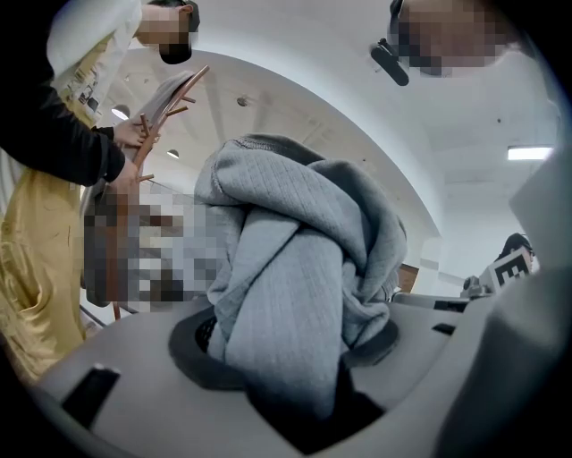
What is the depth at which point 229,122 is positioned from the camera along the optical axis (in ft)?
10.14

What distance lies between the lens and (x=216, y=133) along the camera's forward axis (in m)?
3.78

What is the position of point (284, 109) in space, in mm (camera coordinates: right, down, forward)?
(-30, -2411, 2206)

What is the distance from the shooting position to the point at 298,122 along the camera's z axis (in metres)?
2.44

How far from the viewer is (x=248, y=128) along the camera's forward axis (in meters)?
3.17

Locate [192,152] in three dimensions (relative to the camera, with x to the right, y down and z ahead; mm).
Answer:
(-3493, -2851, 4056)

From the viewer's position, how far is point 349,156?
288.1 centimetres

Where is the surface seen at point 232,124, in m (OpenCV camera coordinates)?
(-1.523, -2.975, 3.151)

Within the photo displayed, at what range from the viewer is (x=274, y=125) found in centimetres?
279.4

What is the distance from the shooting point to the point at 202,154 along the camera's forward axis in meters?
4.25

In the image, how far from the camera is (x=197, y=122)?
10.460 ft

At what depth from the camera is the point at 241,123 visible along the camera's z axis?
9.928ft
